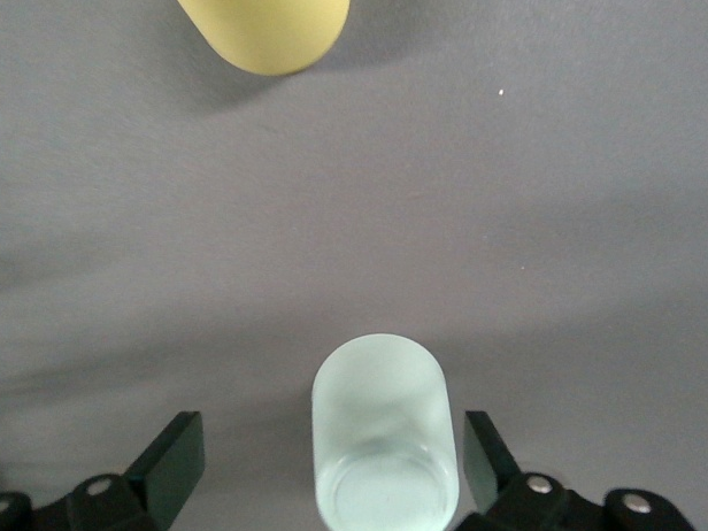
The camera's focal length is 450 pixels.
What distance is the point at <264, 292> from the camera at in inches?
9.4in
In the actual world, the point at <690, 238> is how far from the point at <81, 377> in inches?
13.4in
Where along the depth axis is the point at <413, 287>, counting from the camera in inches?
9.4in
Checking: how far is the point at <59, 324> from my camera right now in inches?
9.5in
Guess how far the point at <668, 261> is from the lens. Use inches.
9.3in
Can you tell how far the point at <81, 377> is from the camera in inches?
9.7in
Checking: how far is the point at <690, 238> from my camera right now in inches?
9.2in
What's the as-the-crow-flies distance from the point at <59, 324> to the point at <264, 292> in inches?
4.5in
